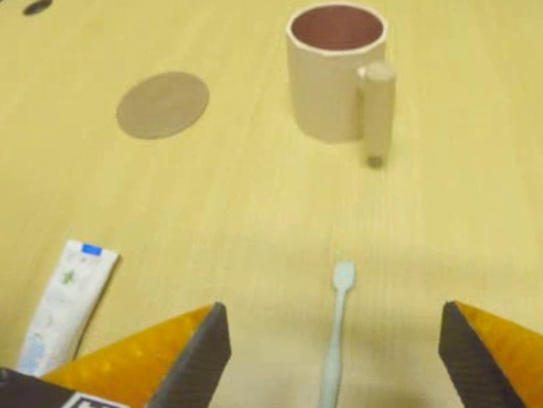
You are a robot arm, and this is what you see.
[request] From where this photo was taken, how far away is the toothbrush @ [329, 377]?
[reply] 9.5 in
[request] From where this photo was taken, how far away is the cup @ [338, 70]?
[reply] 11.0 in
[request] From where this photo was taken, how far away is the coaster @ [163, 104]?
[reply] 15.7 in
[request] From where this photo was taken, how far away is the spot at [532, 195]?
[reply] 11.5 in
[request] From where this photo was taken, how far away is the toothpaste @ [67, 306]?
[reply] 10.7 in
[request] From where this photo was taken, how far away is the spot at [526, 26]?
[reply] 16.1 in
